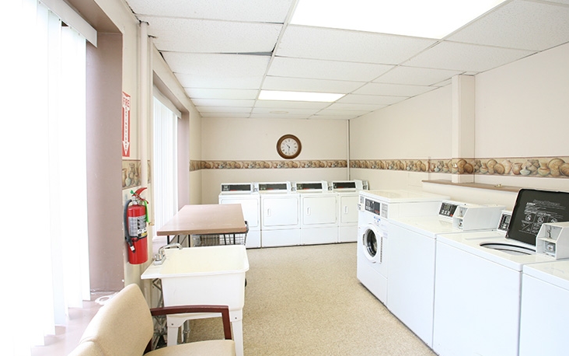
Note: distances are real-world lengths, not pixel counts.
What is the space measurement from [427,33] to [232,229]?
211 centimetres

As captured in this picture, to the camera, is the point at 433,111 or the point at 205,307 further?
the point at 433,111

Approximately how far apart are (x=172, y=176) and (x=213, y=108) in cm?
146

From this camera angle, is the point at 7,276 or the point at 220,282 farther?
the point at 220,282

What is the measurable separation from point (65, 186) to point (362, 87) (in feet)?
9.90

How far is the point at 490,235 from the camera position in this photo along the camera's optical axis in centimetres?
210

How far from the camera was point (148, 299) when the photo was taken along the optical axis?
6.87ft

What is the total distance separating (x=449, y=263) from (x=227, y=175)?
4.37 meters

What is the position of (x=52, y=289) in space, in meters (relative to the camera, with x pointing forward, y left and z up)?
(1.34, 1.07, -0.51)

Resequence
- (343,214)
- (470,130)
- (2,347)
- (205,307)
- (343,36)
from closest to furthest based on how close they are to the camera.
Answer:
(2,347) < (205,307) < (343,36) < (470,130) < (343,214)

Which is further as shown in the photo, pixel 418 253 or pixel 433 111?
pixel 433 111

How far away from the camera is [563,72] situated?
210 cm

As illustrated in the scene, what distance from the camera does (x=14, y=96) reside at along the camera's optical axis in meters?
1.13

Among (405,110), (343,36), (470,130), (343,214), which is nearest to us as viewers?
(343,36)

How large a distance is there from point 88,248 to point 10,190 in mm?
626

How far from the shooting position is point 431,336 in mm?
2140

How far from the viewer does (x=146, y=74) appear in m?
1.93

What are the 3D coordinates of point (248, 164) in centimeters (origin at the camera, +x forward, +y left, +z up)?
(568, 71, 27)

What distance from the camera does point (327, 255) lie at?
175 inches

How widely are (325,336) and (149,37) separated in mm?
2690

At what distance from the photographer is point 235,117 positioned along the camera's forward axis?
558 cm

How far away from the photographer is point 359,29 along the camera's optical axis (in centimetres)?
193

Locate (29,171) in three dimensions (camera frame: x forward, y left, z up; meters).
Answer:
(1.22, 1.07, 0.03)
